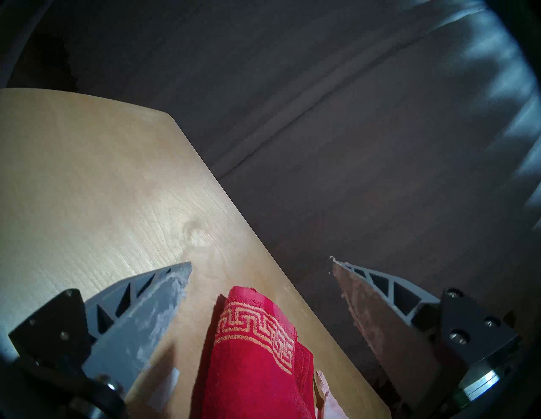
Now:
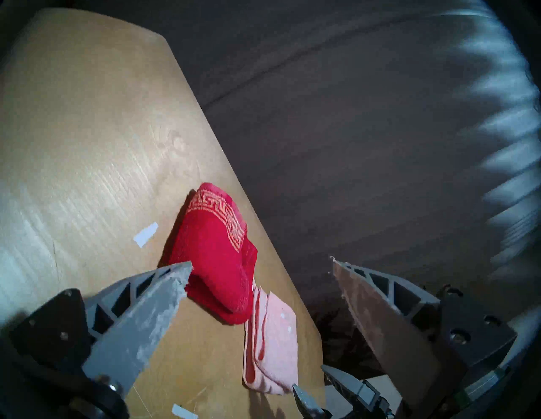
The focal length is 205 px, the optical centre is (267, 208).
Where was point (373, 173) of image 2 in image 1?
[412, 210]
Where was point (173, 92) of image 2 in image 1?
[184, 174]
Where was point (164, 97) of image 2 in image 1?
[174, 183]
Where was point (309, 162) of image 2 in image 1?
[339, 213]
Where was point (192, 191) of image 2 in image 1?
[220, 298]
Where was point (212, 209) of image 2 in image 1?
[250, 334]
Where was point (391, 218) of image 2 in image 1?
[442, 255]
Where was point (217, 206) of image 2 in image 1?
[256, 326]
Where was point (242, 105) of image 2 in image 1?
[259, 168]
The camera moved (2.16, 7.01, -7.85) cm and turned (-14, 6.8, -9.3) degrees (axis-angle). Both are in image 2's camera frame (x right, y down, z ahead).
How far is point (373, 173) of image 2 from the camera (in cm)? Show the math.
Same point in image 1: (412, 210)
Lens distortion: too large to triangulate
Depth by eye ≈ 104.8 cm
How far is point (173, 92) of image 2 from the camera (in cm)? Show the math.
Same point in image 1: (184, 174)
Lens distortion: too large to triangulate
Depth by eye ≈ 40.5 cm
